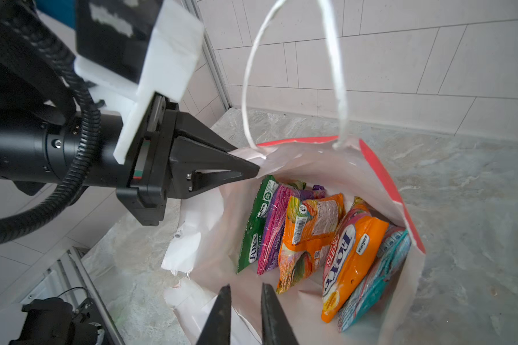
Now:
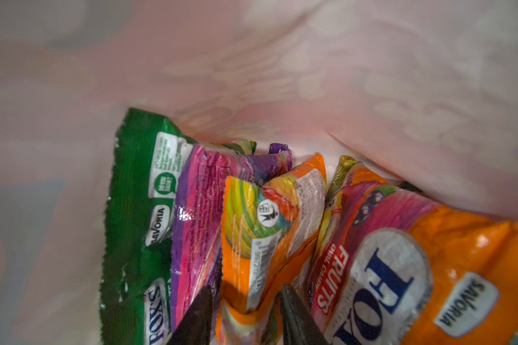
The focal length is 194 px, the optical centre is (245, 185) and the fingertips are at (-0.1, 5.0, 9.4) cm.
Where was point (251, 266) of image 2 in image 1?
[295, 226]
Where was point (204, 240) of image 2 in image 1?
[278, 217]
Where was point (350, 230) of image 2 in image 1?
[342, 227]
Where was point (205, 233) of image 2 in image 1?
[279, 214]
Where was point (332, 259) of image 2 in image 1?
[334, 241]
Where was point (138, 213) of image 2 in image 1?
[256, 206]
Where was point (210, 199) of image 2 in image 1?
[283, 202]
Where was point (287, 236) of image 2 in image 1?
[310, 221]
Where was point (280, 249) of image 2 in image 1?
[307, 226]
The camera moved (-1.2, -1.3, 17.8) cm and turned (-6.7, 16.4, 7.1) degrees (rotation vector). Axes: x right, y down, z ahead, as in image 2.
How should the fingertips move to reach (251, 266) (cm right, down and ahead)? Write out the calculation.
In image 1: (295, 226)
Lens distortion: small
Without the rotation = (295, 226) rotated by (6.7, -16.4, -7.1) degrees = (241, 199)
Disparity in y = 199 - 266 = -67 px
Pixels from centre = 199 - 185 = 14 px
Depth = (focal length * move down - pixels from centre * move ahead) / disparity = (194 * (-1.3) - 14 * 17.8) / (-67) = (-252.2 - 249.2) / (-67) = -501.4 / (-67) = 7.5 cm
Right of the camera ≈ 0.2 cm
Down from the camera ≈ 2.9 cm
Offset = (right, down, depth) - fingertips = (0.2, 2.9, 7.5) - (-0.1, 5.0, 9.4) = (0.3, -2.1, -1.9) cm
If I closed now, would that point be between the fingertips? no
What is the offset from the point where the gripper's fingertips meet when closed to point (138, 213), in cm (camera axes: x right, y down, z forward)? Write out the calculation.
In image 1: (256, 206)
Lens distortion: small
Without the rotation = (256, 206) rotated by (6.7, -16.4, -7.1) degrees = (201, 185)
Disparity in x = 201 - 138 = 63 px
Pixels from centre = 201 - 245 = -44 px
Depth = (focal length * move right - pixels from centre * move ahead) / disparity = (194 * (-1.2) - (-44) * 17.8) / 63 = (-232.8 - (-783.2)) / 63 = 550.4 / 63 = 8.7 cm
Right of the camera = (x - centre x) * depth / focal length = (138 - 245) * 8.7 / 194 = -4.8 cm
Down from the camera = (y - centre y) * depth / focal length = (213 - 185) * 8.7 / 194 = 1.3 cm
Offset = (right, down, depth) - fingertips = (-4.8, 1.3, 8.7) - (-0.1, 5.0, 9.4) = (-4.7, -3.7, -0.7) cm
If I closed now, would that point be between the fingertips? no
